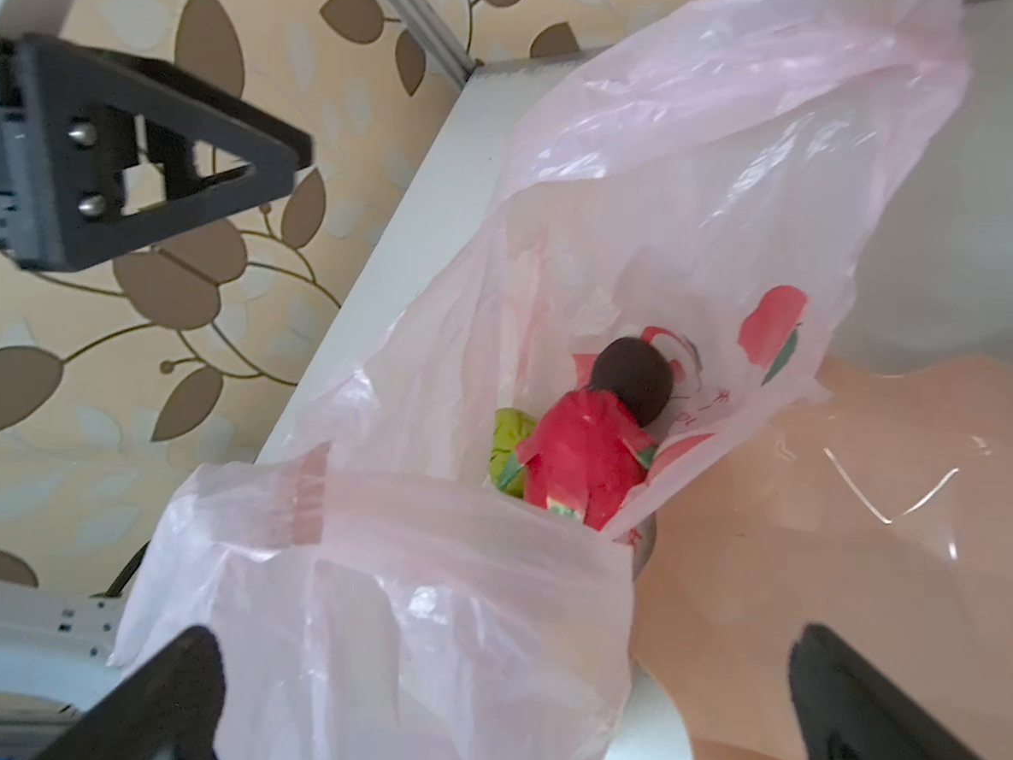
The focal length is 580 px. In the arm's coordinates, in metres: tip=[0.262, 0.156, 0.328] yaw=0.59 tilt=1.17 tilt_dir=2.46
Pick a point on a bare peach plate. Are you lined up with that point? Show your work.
Bare peach plate: at (954, 586)
Where the gripper would land if lowered straight down: (831, 739)
Error right in the image ≈ 0.079 m
Error up in the image ≈ 0.063 m
Image right, in the arm's axes = (cos(yaw), sin(yaw)) = (cos(0.59), sin(0.59)) = (0.831, 0.556)
Image up, in the arm's axes = (-sin(yaw), cos(yaw)) = (-0.556, 0.831)
Move = error right × image right + error up × image up = 0.079 × (0.831, 0.556) + 0.063 × (-0.556, 0.831) = (0.031, 0.096) m
Goal = tip + move = (0.262, 0.156) + (0.031, 0.096) = (0.293, 0.252) m
Length of the move = √(0.031² + 0.096²) = 0.101 m
Lined up (within 0.02 m)? 0.101 ≥ 0.02, so no
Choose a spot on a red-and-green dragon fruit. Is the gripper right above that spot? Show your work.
Red-and-green dragon fruit: at (586, 462)
Where the gripper would land if lowered straight down: (831, 739)
Error right in the image ≈ -0.089 m
Error up in the image ≈ 0.138 m
Image right, in the arm's axes = (cos(yaw), sin(yaw)) = (cos(0.59), sin(0.59)) = (0.831, 0.556)
Image up, in the arm's axes = (-sin(yaw), cos(yaw)) = (-0.556, 0.831)
Move = error right × image right + error up × image up = -0.089 × (0.831, 0.556) + 0.138 × (-0.556, 0.831) = (-0.151, 0.065) m
Goal = tip + move = (0.262, 0.156) + (-0.151, 0.065) = (0.111, 0.221) m
Length of the move = √((-0.151)² + 0.065²) = 0.164 m
Lined up (within 0.02 m)? 0.164 ≥ 0.02, so no
